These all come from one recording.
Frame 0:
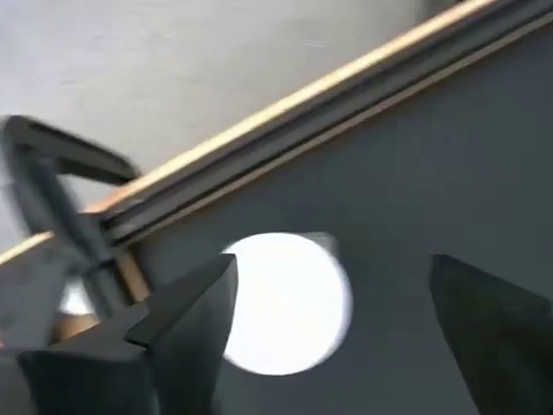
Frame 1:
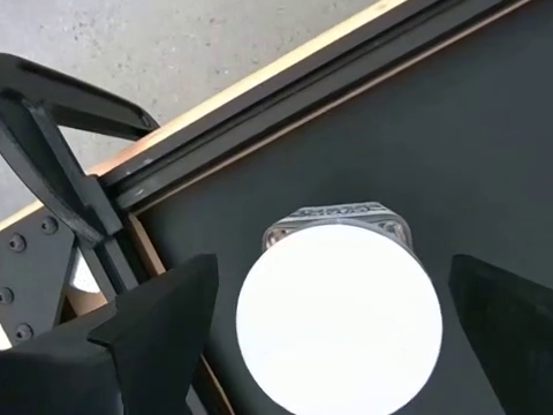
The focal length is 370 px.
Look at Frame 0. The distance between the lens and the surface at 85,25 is 79.6 cm.
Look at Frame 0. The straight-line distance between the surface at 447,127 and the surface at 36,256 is 24.6 cm.
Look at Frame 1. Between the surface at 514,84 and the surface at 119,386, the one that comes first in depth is the surface at 119,386.
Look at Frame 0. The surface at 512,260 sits 20.6 cm from the camera.
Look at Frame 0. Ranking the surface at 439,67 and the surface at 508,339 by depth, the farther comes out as the surface at 439,67.
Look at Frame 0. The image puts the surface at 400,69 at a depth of 20.6 cm.
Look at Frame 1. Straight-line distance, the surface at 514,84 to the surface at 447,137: 3.7 cm.
